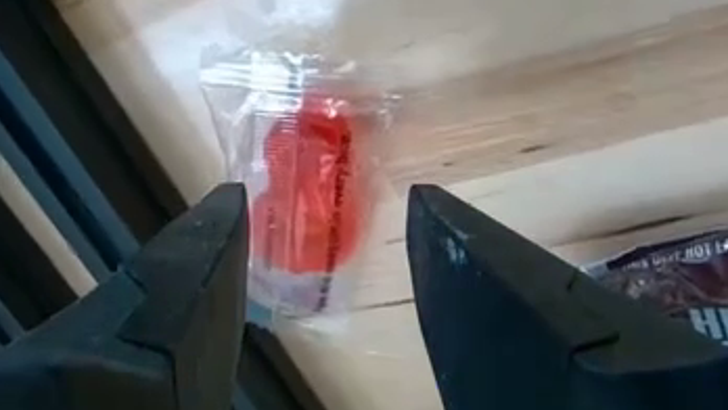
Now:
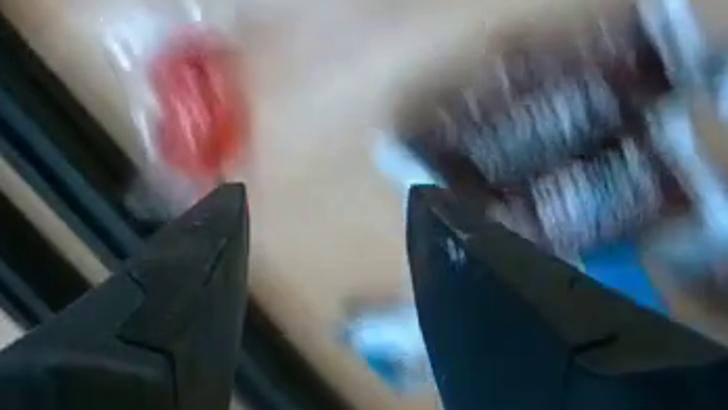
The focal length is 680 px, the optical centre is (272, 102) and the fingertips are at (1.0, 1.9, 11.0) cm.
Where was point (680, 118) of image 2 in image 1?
out of view
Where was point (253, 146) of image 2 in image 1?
[379, 253]
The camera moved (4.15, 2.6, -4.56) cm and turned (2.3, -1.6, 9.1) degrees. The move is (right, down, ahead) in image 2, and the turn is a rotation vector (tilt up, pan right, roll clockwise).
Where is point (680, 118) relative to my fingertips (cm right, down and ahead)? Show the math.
Same point in image 1: out of view, so can't triangulate
Depth by eye ≈ 15.1 cm
Right of the camera ≈ 9.2 cm
Down from the camera ≈ 0.3 cm
From the fingertips = (right, down, depth) − fingertips = (9.2, 0.3, 15.1) − (1.0, 1.9, 11.0) = (8.2, -1.6, 4.1) cm
Would closing now pinch that exact spot? no
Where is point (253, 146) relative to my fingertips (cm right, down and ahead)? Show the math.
Same point in image 1: (379, 253)
Lens distortion: small
Corrected for the turn = (379, 253) rotated by (-2.3, 1.6, -9.1) degrees = (425, 262)
Shift in x = 425 − 253 = 172 px
Pixels from centre = 425 − 272 = 153 px
Depth = (focal length × move right − pixels from centre × move ahead) ÷ shift = (680 × 4.15 − 153 × (-4.56)) ÷ 172 = (2822 − (-697.68)) ÷ 172 = 3519.68 ÷ 172 = 20.5 cm
Right of the camera = (x − centre x) × depth ÷ focal length = (253 − 272) × 20.5 ÷ 680 = -0.6 cm
Down from the camera = (y − centre y) × depth ÷ focal length = (146 − 102) × 20.5 ÷ 680 = 1.3 cm
From the fingertips = (right, down, depth) − fingertips = (-0.6, 1.3, 20.5) − (1.0, 1.9, 11.0) = (-1.6, -0.6, 9.5) cm
Would closing now pinch that exact spot? no
